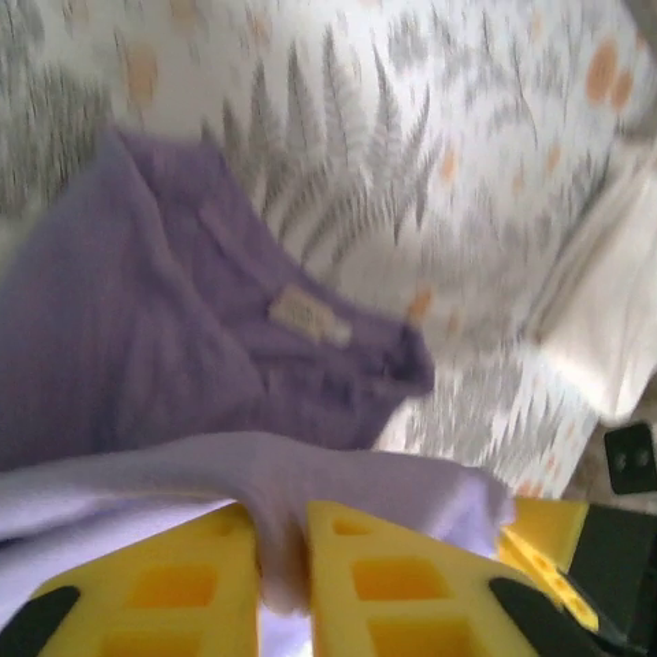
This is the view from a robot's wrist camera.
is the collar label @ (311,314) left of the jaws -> no
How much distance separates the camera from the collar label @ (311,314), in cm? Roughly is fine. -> 26 cm
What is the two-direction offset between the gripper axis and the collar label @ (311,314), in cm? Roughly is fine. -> right 2 cm, down 4 cm
